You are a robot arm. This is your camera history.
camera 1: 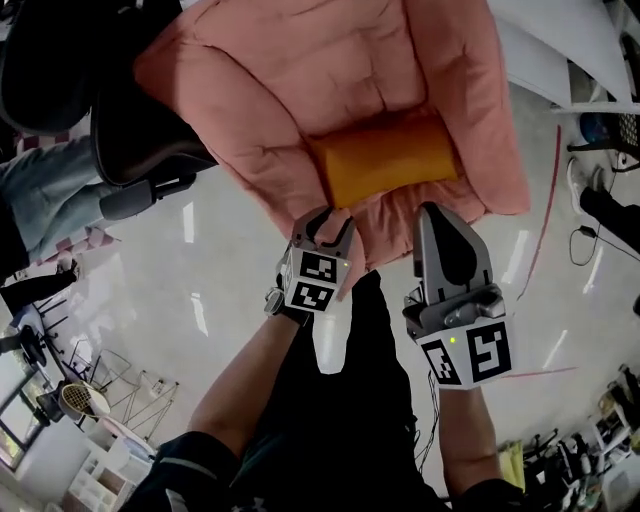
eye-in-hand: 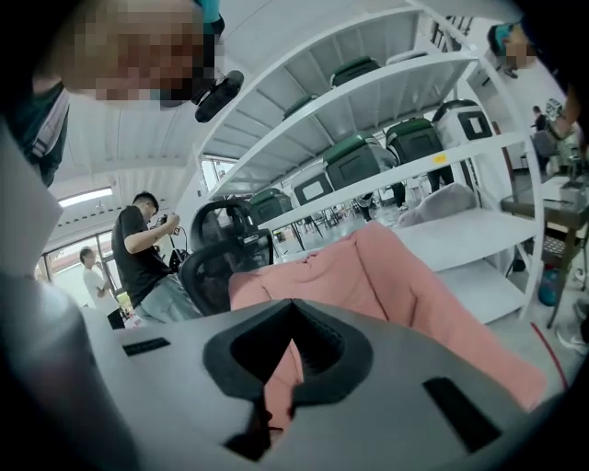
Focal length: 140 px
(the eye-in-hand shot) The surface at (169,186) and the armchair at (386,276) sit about 158.8 inches from each other.
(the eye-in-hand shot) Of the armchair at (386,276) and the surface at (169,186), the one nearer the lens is the armchair at (386,276).
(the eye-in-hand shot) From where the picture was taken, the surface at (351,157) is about 22.3 inches away.
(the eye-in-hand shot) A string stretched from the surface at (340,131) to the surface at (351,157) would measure 14.7 inches.
